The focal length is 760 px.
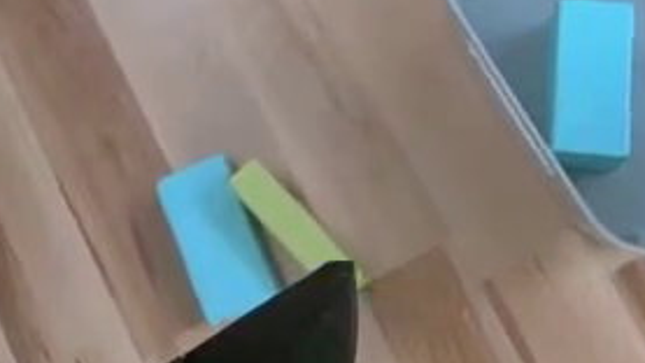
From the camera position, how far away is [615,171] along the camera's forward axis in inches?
11.57

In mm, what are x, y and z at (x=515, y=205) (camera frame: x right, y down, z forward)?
(79, 10, 302)

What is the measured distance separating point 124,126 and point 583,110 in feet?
0.622

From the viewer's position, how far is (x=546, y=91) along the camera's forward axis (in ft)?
0.926

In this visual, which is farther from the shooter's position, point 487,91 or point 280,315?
point 487,91

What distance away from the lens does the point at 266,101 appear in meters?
0.327

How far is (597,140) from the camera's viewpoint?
267mm

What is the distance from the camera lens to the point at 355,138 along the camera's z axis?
1.042 ft

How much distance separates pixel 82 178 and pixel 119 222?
0.082 feet

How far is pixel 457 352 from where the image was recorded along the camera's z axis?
29.7 centimetres

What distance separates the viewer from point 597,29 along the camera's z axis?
0.274m

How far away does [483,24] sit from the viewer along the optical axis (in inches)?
12.38

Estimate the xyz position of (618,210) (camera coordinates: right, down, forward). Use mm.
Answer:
(120, 12, 291)

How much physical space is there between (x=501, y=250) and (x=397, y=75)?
86mm

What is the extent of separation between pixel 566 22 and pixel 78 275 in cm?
22.0

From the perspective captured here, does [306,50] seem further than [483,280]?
Yes

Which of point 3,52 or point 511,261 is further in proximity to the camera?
point 3,52

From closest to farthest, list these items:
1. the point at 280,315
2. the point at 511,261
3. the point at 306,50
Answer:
the point at 280,315, the point at 511,261, the point at 306,50

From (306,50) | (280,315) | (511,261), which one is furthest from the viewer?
(306,50)

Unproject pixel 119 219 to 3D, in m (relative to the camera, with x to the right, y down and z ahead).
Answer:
(-0.080, 0.015, 0.329)

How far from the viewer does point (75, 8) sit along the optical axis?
0.349m

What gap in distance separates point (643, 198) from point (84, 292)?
0.752 ft

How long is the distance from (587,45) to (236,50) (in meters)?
0.148
